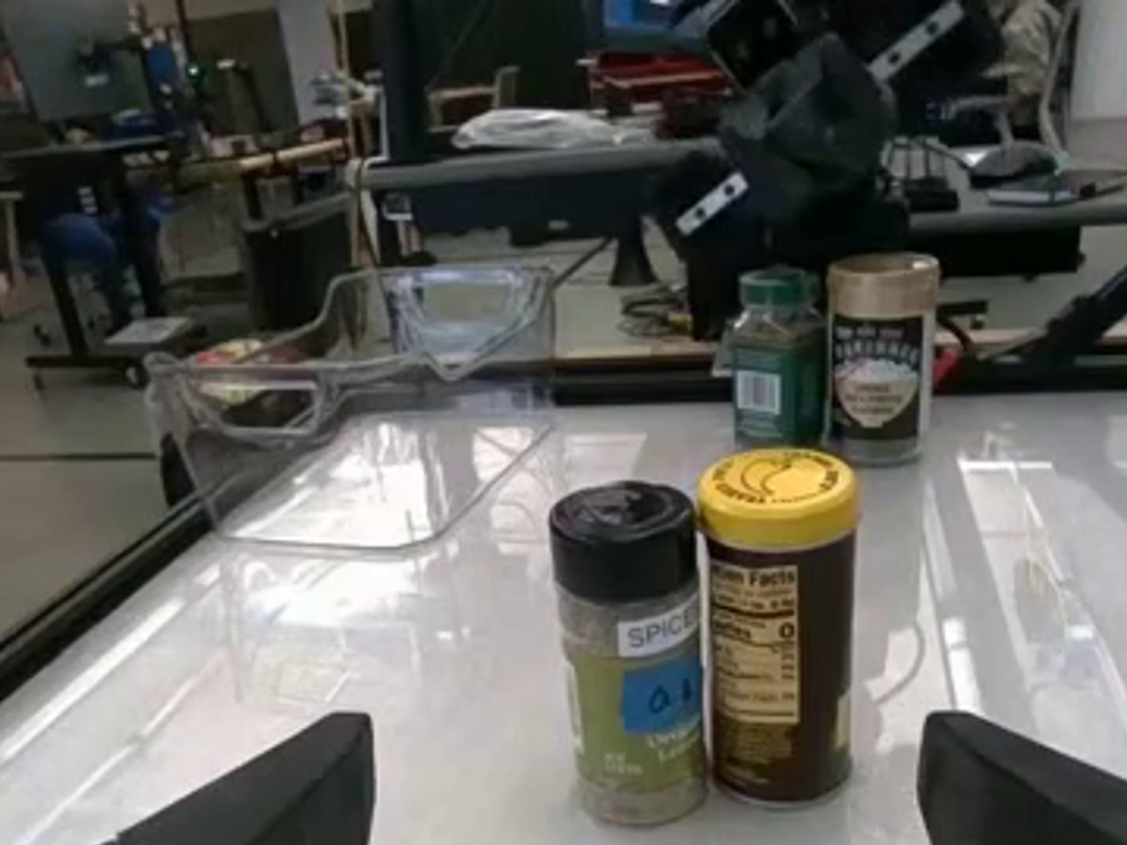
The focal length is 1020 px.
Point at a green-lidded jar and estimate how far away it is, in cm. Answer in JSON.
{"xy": [776, 353], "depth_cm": 59.6}
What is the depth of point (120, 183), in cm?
439.2
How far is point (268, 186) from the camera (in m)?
5.230
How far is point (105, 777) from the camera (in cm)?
39.5
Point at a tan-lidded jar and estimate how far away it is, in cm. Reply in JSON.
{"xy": [886, 340], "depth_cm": 56.8}
